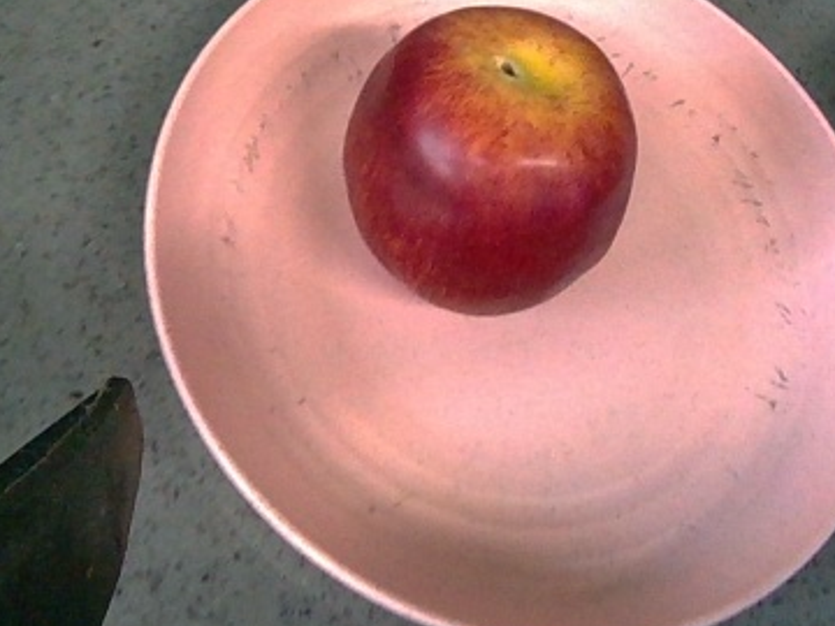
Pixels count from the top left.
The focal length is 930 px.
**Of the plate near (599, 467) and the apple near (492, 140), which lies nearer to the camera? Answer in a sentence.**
The plate near (599, 467) and the apple near (492, 140) differ in depth, and the closer of them is the apple.

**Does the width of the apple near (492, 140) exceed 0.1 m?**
No.

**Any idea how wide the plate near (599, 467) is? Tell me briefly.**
For the plate near (599, 467), the width is 21.6 cm.

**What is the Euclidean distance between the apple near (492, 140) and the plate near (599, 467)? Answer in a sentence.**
The direct distance between the apple near (492, 140) and the plate near (599, 467) works out to 10.2 cm.

